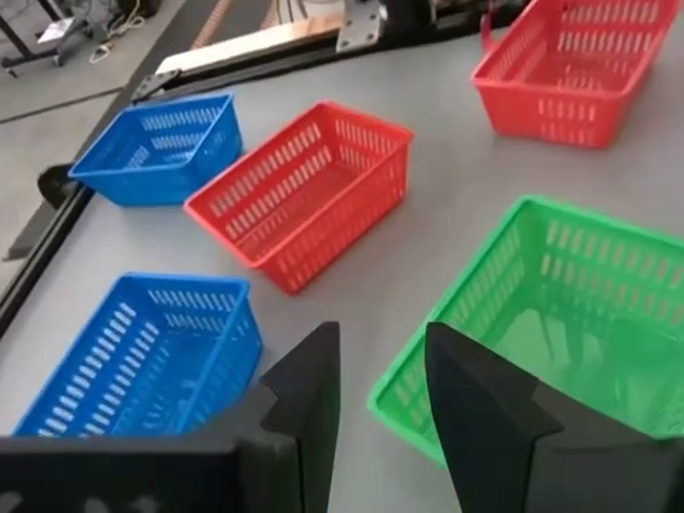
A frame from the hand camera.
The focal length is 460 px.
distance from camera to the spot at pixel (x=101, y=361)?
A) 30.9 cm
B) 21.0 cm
A) 30.9 cm
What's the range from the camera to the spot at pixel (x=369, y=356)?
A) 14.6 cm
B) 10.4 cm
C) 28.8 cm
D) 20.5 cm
C) 28.8 cm
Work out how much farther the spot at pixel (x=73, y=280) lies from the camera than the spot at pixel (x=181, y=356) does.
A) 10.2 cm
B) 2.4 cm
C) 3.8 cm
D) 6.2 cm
A) 10.2 cm
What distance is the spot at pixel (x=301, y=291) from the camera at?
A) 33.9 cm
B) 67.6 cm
A) 33.9 cm
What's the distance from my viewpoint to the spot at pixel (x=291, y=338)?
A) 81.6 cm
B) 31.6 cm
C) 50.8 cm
B) 31.6 cm
